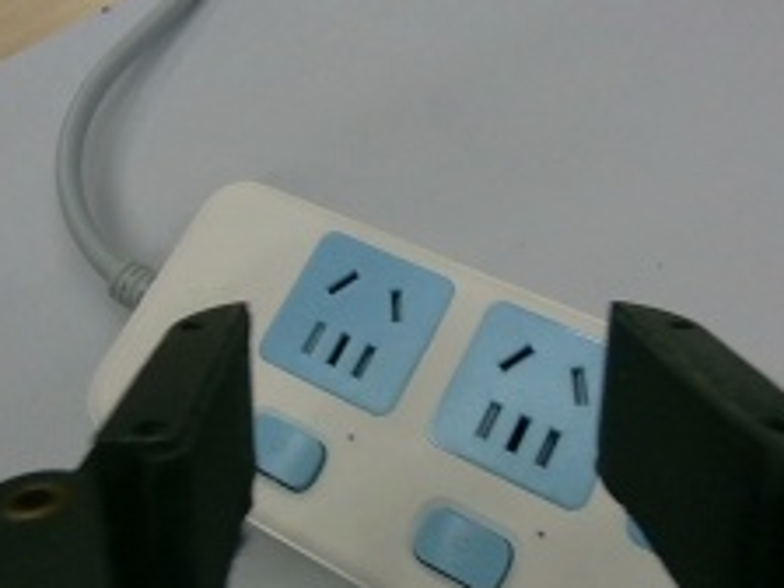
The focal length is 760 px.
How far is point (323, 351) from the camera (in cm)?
16.5
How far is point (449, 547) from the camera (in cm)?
14.6
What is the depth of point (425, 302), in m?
0.165
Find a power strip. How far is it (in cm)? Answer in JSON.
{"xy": [425, 369], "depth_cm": 15.9}
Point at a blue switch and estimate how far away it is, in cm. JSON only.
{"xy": [460, 547], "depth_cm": 14.5}
